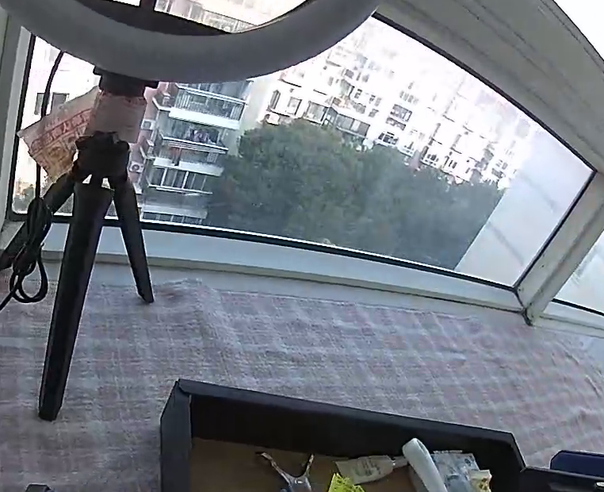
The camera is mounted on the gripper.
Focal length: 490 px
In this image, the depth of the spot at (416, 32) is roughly 44.7 centimetres.
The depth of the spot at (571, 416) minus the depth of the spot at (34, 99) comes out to 30.3 centimetres.
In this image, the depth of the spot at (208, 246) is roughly 50.7 centimetres.
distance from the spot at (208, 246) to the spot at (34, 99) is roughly 23.3 centimetres
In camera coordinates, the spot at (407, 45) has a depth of 48.6 centimetres.
